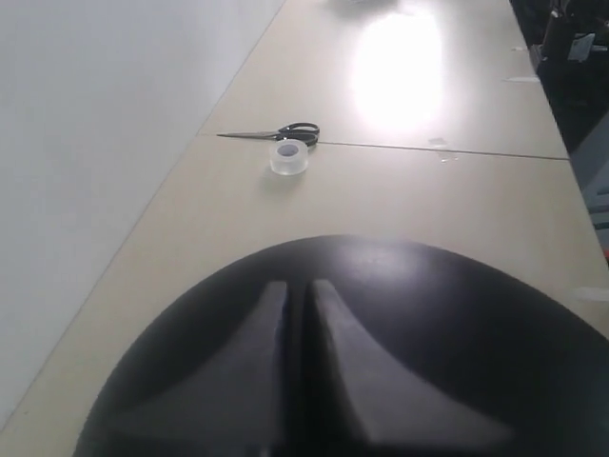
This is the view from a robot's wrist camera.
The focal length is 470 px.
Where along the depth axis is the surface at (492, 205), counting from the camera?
0.743 m
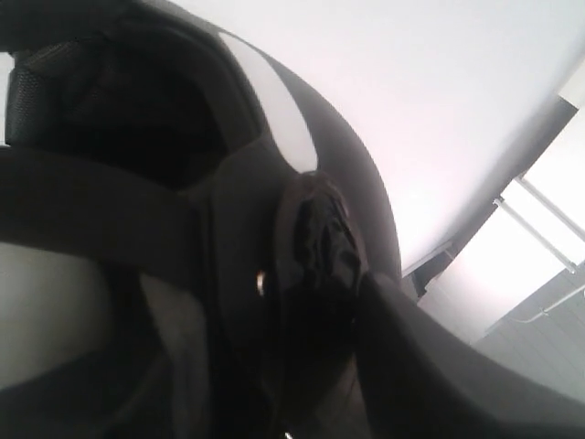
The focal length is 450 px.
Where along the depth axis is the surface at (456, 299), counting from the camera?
3.381 m
